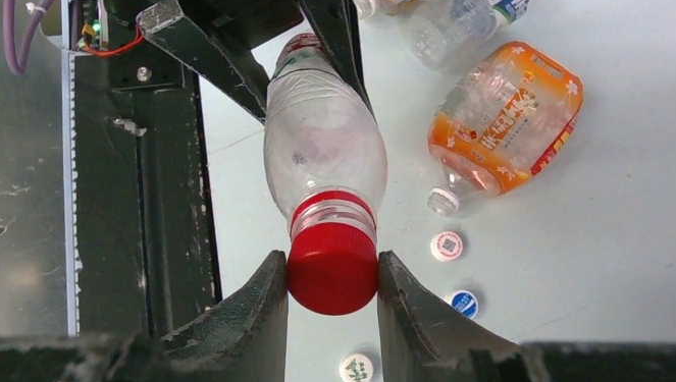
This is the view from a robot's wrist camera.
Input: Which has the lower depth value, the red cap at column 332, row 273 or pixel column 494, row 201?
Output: The red cap at column 332, row 273.
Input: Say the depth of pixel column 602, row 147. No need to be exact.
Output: 495 mm.
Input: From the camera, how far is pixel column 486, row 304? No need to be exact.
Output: 427 mm.
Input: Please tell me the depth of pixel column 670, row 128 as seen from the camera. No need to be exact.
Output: 513 mm.
